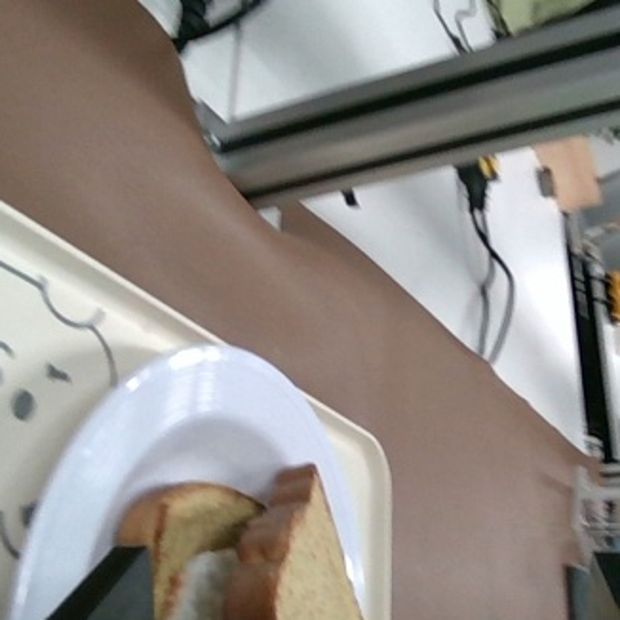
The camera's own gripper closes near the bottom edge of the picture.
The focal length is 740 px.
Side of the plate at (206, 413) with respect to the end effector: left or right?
left
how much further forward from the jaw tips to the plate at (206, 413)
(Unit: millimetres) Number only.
152
